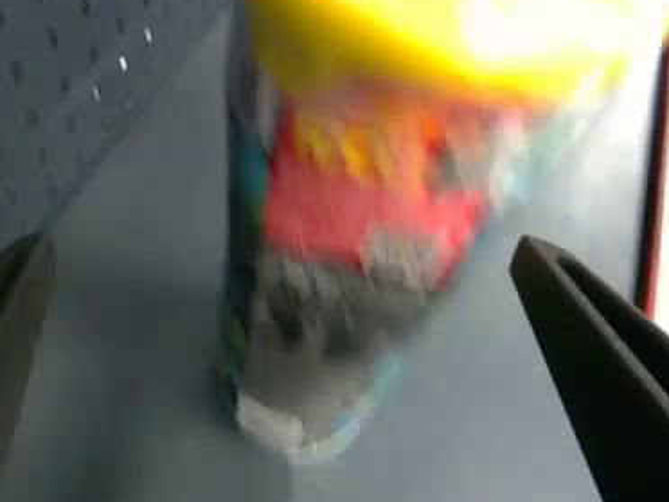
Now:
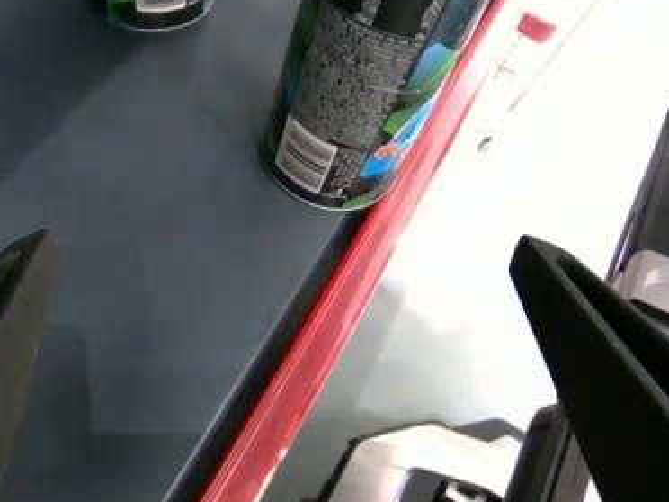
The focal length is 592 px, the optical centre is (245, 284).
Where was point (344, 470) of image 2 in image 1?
out of view
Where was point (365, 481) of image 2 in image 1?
out of view
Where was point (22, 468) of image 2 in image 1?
out of view
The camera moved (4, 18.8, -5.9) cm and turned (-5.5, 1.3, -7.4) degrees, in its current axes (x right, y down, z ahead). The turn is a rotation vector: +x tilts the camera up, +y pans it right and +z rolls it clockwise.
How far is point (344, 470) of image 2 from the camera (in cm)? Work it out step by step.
Same point in image 1: out of view, so can't triangulate
Estimated depth ≈ 101.1 cm
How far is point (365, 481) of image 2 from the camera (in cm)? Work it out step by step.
Same point in image 1: out of view, so can't triangulate
Estimated depth ≈ 100.3 cm
